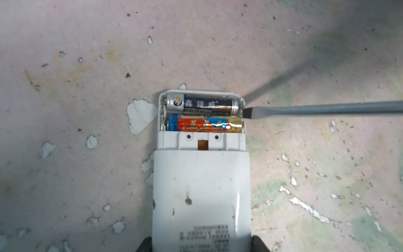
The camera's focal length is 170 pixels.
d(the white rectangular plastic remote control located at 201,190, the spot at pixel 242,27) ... 112 mm
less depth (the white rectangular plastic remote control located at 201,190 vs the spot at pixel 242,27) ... the white rectangular plastic remote control located at 201,190
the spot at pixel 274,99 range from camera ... 125 mm
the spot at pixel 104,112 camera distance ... 104 mm
